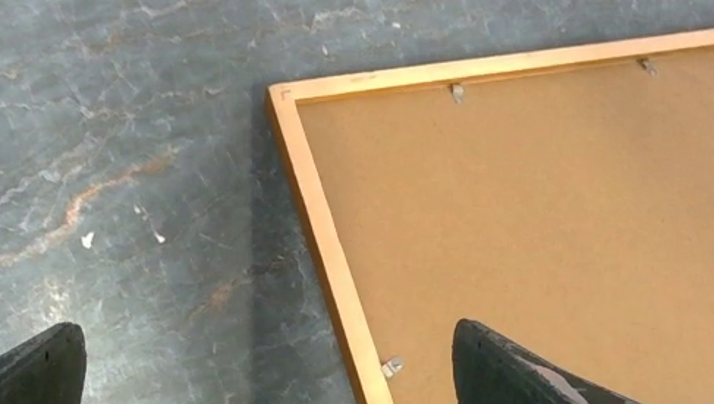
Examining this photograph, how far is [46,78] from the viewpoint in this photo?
1.305ft

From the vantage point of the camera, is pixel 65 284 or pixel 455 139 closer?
pixel 65 284

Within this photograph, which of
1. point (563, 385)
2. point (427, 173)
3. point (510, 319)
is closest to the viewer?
point (563, 385)

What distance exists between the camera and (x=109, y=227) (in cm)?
40.7

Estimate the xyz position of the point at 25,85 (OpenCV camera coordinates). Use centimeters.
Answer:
(-21.5, -7.6, 39.3)

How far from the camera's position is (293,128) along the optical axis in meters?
0.430

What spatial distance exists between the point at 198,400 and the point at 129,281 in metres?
0.096

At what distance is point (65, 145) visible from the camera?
400mm

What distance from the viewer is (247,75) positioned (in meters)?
0.446

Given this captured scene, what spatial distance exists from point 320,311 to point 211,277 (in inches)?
3.28

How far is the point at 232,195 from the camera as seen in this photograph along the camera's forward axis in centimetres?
43.8

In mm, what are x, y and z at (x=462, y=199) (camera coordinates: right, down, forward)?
(71, -1, 454)

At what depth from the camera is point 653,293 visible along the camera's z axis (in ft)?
1.519

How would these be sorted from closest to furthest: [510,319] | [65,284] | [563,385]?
[563,385]
[65,284]
[510,319]

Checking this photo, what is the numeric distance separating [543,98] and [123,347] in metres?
0.355

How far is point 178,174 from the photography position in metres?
0.425

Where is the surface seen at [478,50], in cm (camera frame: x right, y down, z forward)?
(9.0, -11.5, 51.2)

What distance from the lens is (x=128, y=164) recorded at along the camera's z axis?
0.414m

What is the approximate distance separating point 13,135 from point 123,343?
15.4 centimetres

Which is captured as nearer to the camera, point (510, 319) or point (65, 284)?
point (65, 284)

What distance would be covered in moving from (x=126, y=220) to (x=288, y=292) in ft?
0.405

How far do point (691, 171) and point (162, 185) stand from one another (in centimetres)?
39.6

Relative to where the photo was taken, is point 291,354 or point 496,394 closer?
point 496,394
